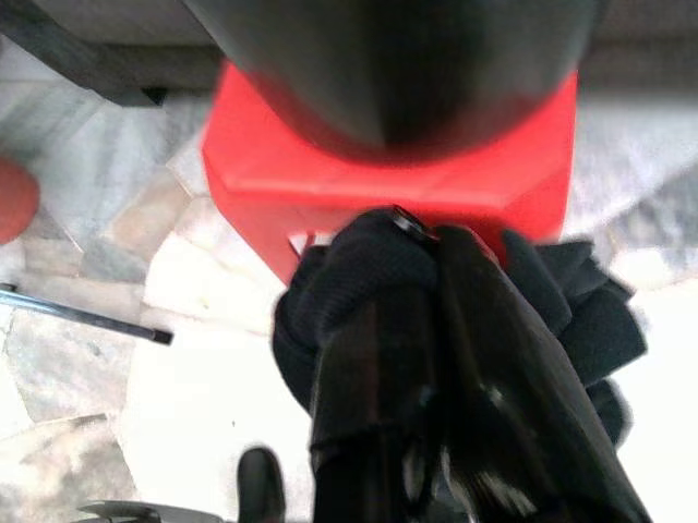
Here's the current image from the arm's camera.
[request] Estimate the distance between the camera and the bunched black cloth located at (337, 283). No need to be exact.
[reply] 3 in.
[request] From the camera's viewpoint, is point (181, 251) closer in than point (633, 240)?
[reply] Nope.
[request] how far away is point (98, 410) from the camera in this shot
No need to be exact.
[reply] 31 in.
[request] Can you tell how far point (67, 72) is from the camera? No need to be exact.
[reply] 35 in.
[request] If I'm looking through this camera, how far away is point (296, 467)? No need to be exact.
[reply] 26 in.
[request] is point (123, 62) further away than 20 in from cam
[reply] Yep.
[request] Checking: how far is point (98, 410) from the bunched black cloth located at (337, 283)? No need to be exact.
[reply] 34 in.
